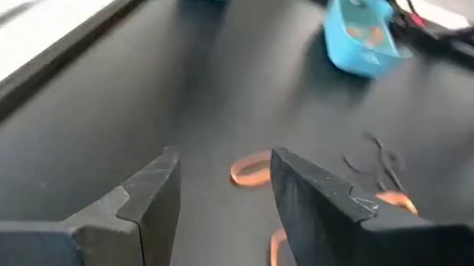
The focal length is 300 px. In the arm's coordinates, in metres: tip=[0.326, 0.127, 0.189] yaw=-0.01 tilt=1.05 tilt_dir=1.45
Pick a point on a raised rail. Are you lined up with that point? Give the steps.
Raised rail: at (30, 87)
Where the gripper would land if lowered straight down: below the image
Error right in the image ~ -0.173 m
Error up in the image ~ 0.177 m
Image right, in the arm's axes = (cos(yaw), sin(yaw)) = (cos(-0.01), sin(-0.01)) = (1.000, -0.010)
Image up, in the arm's axes = (-sin(yaw), cos(yaw)) = (0.010, 1.000)
Move = error right * image right + error up * image up = -0.173 * (1.000, -0.010) + 0.177 * (0.010, 1.000) = (-0.171, 0.179) m
New position = tip + move = (0.326, 0.127) + (-0.171, 0.179) = (0.155, 0.306) m
Distance to move = sqrt((-0.171)**2 + 0.179**2) = 0.248 m
Lined up (within 0.02 m)? 0.248 >= 0.02, so no
